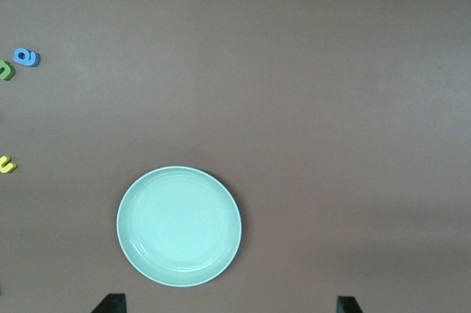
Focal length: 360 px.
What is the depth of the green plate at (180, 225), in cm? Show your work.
Physical span ~ 20.0 cm
Opposite edges: (116, 226), (241, 226)
Span in the image = 241 - 116 = 125 px
Distance = focal length * physical span / span in the image = 360 * 20.0 / 125 = 57.6 cm
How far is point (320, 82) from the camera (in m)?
0.55
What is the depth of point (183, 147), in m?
0.57
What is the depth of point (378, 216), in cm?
58.4
